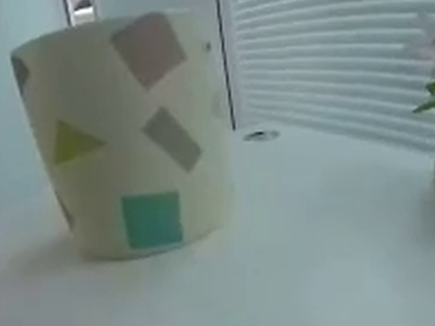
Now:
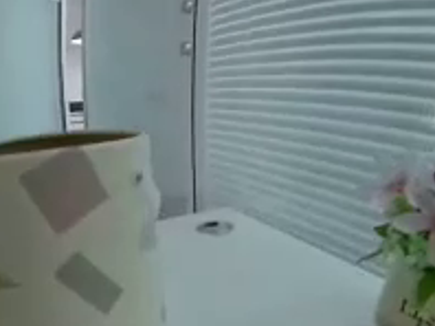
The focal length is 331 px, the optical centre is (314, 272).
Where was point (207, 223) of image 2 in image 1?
[253, 133]
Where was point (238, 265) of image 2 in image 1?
[291, 162]
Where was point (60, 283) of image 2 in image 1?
[148, 138]
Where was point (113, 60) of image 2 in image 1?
[126, 19]
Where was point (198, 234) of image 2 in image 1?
[247, 142]
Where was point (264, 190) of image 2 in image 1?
[302, 104]
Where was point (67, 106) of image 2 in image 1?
hidden
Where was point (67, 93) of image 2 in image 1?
hidden
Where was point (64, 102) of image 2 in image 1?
hidden
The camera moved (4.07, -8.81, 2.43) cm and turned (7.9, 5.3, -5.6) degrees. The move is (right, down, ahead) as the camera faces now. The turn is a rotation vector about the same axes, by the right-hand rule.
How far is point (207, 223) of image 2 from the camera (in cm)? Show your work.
Match in image 1: (253, 133)
Lens distortion: too large to triangulate
Depth ≈ 58.0 cm
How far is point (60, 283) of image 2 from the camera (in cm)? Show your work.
Match in image 1: (148, 138)
Lens distortion: too large to triangulate
Depth ≈ 19.9 cm
